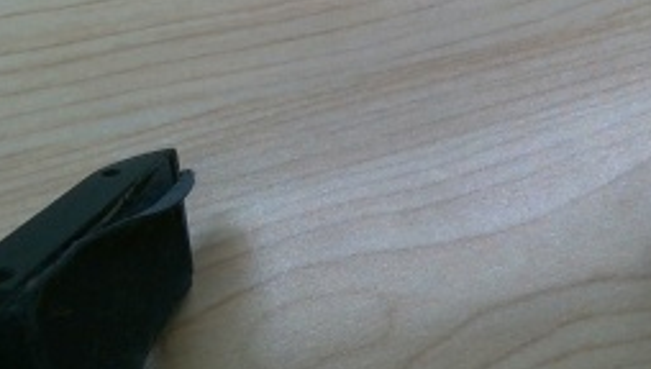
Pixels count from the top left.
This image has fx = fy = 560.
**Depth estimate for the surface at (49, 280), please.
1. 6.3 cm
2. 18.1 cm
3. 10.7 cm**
1. 6.3 cm

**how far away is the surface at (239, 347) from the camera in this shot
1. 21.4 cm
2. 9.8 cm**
2. 9.8 cm

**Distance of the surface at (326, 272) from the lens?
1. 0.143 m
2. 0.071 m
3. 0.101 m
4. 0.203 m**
3. 0.101 m

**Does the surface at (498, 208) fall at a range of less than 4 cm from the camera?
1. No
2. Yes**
1. No

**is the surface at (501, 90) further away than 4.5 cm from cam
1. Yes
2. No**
1. Yes

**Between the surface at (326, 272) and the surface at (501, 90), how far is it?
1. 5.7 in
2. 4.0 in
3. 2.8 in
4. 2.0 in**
4. 2.0 in

